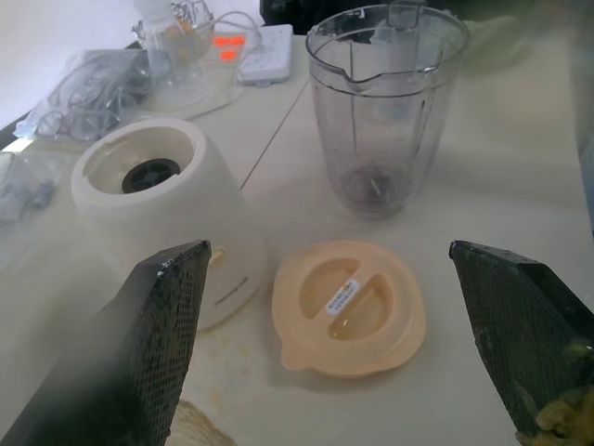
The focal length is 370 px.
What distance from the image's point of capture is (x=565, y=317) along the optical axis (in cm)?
6.1

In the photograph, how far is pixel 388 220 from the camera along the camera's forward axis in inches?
15.75

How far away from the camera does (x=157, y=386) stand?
0.209 feet

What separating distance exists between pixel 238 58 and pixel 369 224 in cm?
45.0

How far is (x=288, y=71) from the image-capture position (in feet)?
2.010

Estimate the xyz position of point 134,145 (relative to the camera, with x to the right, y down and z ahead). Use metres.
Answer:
(-0.131, -0.064, 0.297)

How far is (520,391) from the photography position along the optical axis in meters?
0.070

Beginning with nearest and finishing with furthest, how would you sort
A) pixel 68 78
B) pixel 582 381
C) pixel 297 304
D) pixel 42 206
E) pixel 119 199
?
1. pixel 582 381
2. pixel 119 199
3. pixel 297 304
4. pixel 42 206
5. pixel 68 78

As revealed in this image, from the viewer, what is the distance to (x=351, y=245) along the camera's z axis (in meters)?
0.359

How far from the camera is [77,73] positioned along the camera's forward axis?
61.7cm

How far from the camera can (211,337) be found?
328 mm

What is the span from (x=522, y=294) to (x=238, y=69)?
0.633m

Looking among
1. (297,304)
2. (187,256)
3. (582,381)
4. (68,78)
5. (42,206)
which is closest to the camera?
(582,381)

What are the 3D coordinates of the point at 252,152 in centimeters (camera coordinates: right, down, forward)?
(-5.9, -9.8, 50.4)

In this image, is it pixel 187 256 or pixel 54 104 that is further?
pixel 54 104

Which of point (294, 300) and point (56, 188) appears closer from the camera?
point (294, 300)

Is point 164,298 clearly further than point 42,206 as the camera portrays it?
No

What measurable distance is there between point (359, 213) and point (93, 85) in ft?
1.583

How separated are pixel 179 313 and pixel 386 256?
0.290 m

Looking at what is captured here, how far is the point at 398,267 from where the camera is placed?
1.097 ft

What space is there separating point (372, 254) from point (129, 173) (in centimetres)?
22.3

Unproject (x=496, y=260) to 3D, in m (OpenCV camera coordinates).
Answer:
(0.043, 0.008, 0.078)

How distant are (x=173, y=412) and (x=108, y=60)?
715 millimetres
